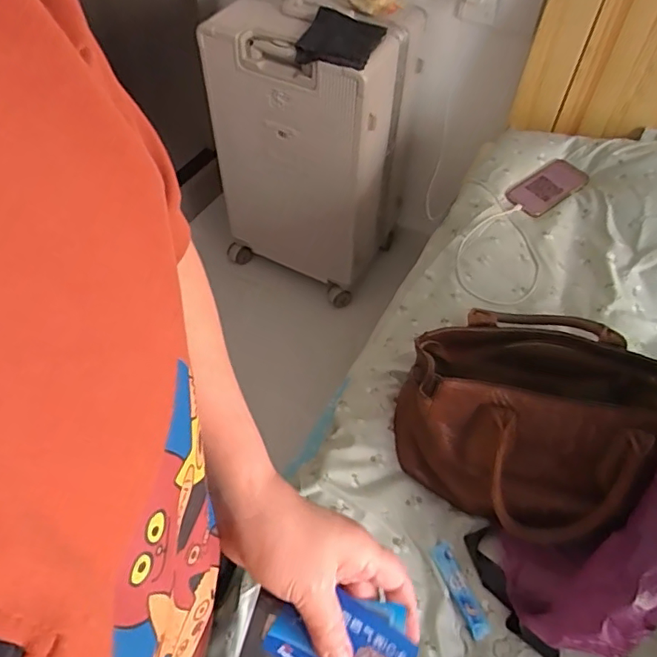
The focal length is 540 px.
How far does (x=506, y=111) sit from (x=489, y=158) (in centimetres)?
33.4

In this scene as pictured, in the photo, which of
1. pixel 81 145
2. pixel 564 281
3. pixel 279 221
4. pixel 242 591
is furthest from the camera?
pixel 279 221

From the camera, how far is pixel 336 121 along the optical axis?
1154mm

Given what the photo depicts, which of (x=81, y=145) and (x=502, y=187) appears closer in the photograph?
(x=81, y=145)

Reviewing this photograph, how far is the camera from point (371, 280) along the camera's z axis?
5.794 feet

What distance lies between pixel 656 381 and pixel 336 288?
989 millimetres

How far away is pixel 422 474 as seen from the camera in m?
0.720

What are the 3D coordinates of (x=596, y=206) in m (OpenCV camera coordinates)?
(0.527, -0.240, 1.064)

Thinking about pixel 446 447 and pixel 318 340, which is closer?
pixel 446 447

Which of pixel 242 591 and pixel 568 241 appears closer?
pixel 242 591

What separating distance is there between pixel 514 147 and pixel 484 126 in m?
0.325

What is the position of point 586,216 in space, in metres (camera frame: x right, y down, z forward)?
(0.501, -0.219, 1.053)

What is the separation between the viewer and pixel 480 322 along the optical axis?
686mm

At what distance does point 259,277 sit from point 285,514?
1.346m

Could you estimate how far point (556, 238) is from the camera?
3.330ft

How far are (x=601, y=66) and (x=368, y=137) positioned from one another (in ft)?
1.823

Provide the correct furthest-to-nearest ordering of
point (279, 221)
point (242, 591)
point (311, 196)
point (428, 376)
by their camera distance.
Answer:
point (279, 221), point (311, 196), point (428, 376), point (242, 591)

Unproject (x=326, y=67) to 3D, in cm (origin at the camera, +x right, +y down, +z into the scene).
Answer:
(-0.4, -52.0, 107.9)

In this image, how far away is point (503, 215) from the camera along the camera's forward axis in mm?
1032

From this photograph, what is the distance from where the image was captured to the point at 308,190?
1.326 meters

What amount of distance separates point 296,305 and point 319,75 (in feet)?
2.252

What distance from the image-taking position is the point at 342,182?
126.5 cm

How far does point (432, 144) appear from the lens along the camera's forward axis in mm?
1554
